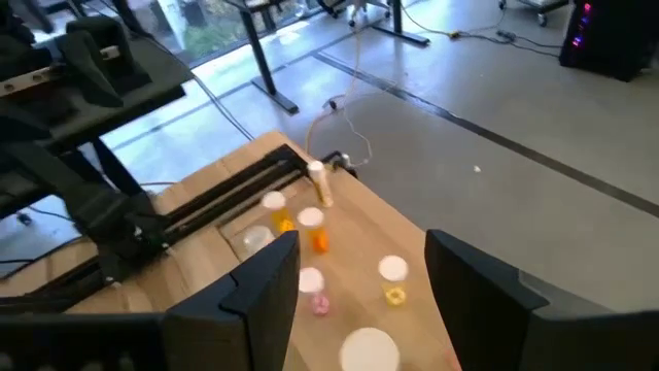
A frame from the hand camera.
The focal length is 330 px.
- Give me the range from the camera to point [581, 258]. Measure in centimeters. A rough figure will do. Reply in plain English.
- In camera coordinates, point [581, 258] has a depth of 137 cm.
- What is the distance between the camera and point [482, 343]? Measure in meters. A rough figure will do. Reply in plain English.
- In camera coordinates, point [482, 343] has a depth of 0.07 m.
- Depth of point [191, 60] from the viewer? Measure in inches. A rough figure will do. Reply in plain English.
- The z-distance from the camera to point [191, 60] is 138 in.
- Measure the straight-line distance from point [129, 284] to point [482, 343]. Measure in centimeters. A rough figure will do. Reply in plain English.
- The 3D distance between point [129, 284] and point [482, 343] comes to 69 cm.
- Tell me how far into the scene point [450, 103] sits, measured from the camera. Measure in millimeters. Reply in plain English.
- From the viewpoint of this photo, point [450, 103] is 2278 mm away.
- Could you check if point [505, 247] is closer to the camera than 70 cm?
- no
